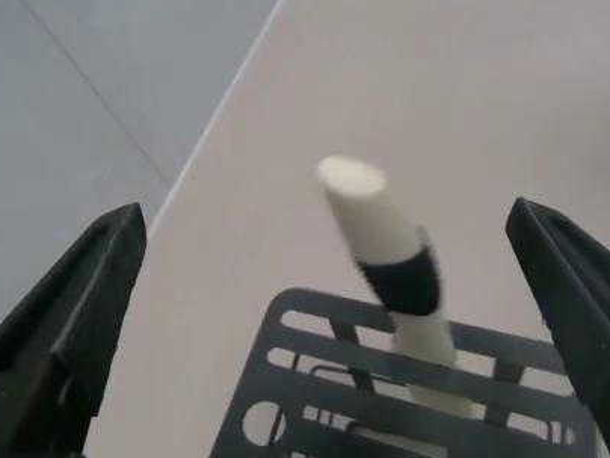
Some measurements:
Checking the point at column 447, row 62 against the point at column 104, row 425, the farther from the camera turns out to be the point at column 447, row 62.
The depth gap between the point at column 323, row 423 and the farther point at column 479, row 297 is 9.5 in.
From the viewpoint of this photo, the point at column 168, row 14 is 24.6 in away.
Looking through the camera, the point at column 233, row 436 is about 7.1 in away.
